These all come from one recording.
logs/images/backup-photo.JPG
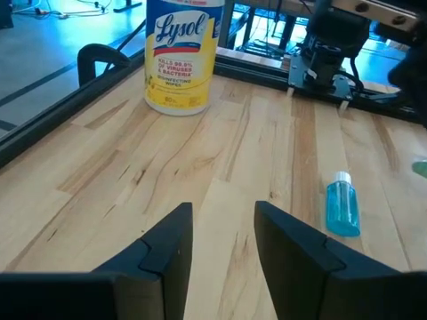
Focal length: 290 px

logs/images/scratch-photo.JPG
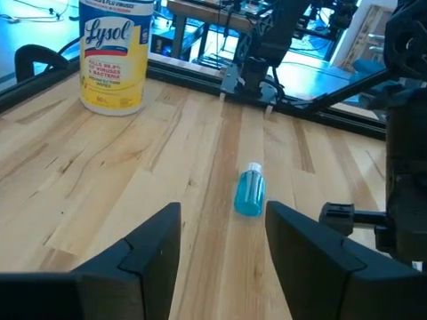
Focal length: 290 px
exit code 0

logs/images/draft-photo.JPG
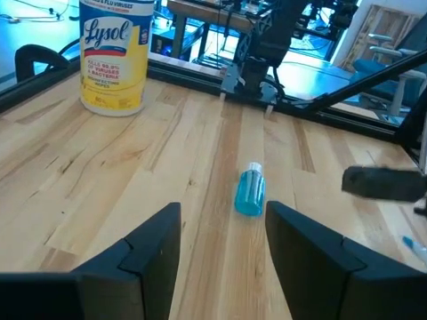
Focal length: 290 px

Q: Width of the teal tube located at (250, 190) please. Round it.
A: I'd say 4 cm.
